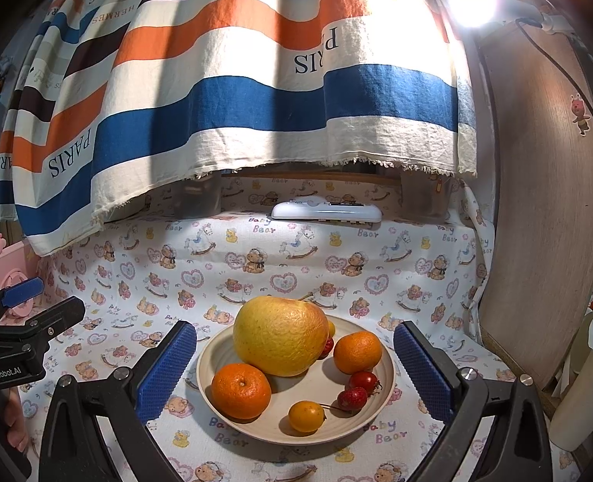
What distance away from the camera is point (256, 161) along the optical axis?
27.2cm

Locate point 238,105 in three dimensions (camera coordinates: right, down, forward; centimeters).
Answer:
(-6.3, -15.0, 22.5)

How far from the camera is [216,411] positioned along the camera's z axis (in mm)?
138

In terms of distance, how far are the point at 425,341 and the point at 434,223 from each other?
276 millimetres

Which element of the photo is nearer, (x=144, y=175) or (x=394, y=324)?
(x=144, y=175)

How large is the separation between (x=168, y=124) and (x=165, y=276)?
0.716 ft

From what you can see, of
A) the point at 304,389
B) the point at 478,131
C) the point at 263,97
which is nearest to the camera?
the point at 304,389

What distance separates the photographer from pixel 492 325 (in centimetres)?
26.0

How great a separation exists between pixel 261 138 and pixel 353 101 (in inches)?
4.76

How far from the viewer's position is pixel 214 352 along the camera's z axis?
0.225m

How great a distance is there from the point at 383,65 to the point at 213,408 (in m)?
0.359

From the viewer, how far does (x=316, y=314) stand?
0.201 m

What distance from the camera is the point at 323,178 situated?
42.2 centimetres

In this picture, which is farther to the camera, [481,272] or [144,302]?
[144,302]

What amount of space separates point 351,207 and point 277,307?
159 mm

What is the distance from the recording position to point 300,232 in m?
0.296

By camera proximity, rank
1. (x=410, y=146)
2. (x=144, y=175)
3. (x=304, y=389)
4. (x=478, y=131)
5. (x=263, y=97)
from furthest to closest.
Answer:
(x=478, y=131), (x=263, y=97), (x=144, y=175), (x=410, y=146), (x=304, y=389)

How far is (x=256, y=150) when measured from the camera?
10.54 inches

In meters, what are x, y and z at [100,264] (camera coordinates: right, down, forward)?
(-0.350, 0.037, 0.317)

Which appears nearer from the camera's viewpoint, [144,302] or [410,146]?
[410,146]

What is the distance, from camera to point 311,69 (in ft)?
0.948

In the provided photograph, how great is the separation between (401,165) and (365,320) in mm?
224

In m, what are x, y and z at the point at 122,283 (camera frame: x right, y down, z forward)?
(-0.305, 0.071, 0.329)
